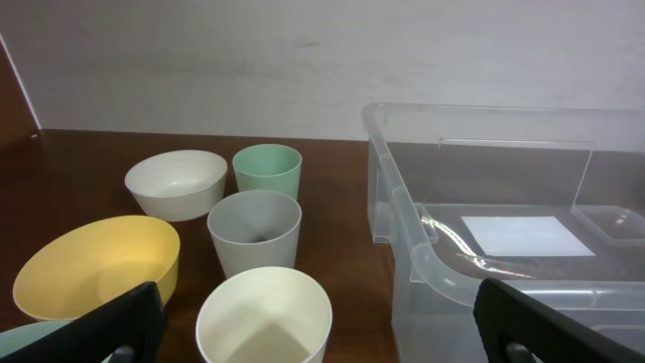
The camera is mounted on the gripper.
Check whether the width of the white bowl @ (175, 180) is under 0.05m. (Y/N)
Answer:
N
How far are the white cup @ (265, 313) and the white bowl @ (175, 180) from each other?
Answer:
0.290m
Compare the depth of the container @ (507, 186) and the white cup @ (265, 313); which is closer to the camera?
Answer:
The white cup
